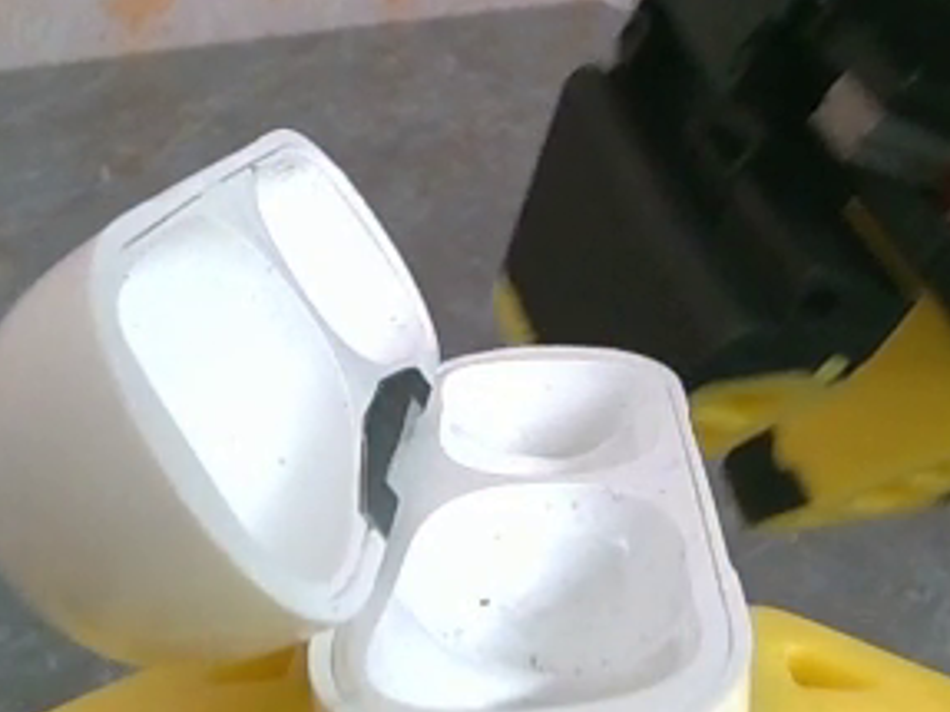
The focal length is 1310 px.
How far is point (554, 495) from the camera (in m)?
0.074
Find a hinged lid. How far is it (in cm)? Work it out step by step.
Pixel: (196, 395)
Edges: (100, 235), (317, 626)
Size in the image = √((317 - 100)² + (626 - 235)²) = 447 px
True size ≈ 2.0 cm
Distance = focal length × true size / size in the image = 1310 × 2.0 / 447 = 5.9 cm
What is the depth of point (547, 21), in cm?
70.9
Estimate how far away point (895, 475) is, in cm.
21.4
